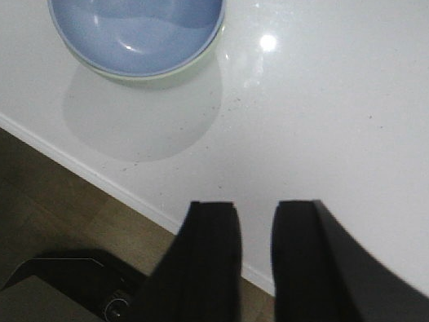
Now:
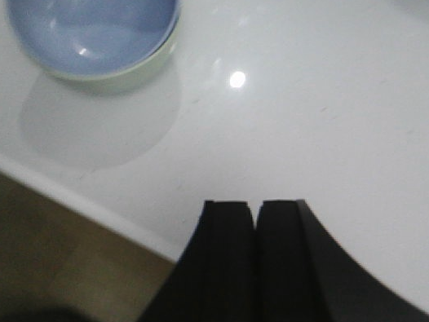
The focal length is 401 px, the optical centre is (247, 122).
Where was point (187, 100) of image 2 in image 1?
[228, 99]
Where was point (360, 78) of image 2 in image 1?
[412, 88]
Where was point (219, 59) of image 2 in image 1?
[264, 57]
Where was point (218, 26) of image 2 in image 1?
[265, 19]
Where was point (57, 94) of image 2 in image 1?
[99, 83]
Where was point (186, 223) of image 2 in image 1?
hidden
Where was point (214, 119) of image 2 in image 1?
[255, 122]
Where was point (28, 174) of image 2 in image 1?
[70, 164]
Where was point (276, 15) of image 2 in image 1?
[327, 10]
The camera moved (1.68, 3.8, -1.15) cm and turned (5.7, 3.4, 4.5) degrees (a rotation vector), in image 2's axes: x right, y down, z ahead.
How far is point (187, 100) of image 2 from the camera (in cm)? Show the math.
Same point in image 1: (228, 99)
Lens distortion: small
Corrected for the turn = (228, 99) rotated by (-5.7, -3.4, -4.5) degrees = (204, 141)
Parallax in y = 141 - 100 = 41 px
Pixels from centre = 141 - 122 = 19 px
Depth = (focal length × move down - pixels from centre × move ahead) / parallax = (401 × 3.8 - 19 × (-1.15)) / 41 = (1523.8 - (-21.85)) / 41 = 1545.65 / 41 = 37.7 cm
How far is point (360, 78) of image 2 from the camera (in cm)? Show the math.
Same point in image 1: (412, 88)
Lens distortion: small
Corrected for the turn = (412, 88) rotated by (-5.7, -3.4, -4.5) degrees = (383, 117)
Parallax in y = 117 - 78 = 39 px
Pixels from centre = 117 - 122 = -5 px
Depth = (focal length × move down - pixels from centre × move ahead) / parallax = (401 × 3.8 - (-5) × (-1.15)) / 39 = (1523.8 - 5.75) / 39 = 1518.05 / 39 = 38.9 cm
